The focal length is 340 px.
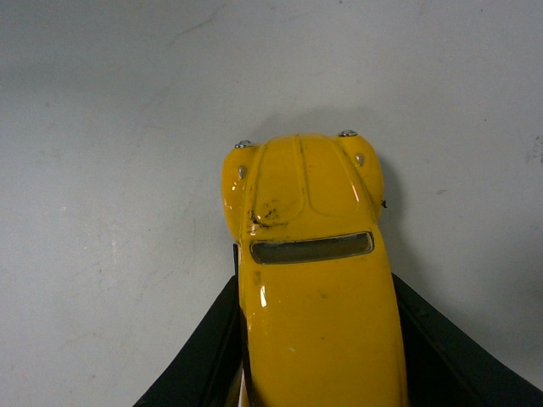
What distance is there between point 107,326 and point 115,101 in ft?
0.263

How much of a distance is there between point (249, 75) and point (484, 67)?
86 millimetres

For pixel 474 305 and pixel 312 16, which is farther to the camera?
pixel 312 16

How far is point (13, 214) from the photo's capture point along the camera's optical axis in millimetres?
119

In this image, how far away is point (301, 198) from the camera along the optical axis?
8.8cm

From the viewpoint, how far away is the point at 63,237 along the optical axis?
11.7 cm

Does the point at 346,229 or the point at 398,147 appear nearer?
the point at 346,229

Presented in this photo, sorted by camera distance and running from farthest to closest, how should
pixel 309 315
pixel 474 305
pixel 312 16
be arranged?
pixel 312 16 > pixel 474 305 > pixel 309 315

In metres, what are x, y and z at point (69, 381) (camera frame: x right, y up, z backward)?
(-0.065, -0.057, -0.109)

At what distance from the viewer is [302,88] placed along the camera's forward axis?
0.404ft

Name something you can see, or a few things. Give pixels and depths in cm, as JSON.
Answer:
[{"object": "yellow beetle toy", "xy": [309, 254], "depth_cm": 8.2}]

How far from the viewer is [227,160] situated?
9.8 centimetres

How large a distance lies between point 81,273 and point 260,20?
11.3 centimetres

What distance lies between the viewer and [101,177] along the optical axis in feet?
0.392

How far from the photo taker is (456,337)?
0.230ft

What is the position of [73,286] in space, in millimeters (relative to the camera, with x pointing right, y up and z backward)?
(-67, -27, -114)

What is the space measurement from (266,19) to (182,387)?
126 millimetres

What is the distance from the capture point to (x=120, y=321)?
4.37 inches
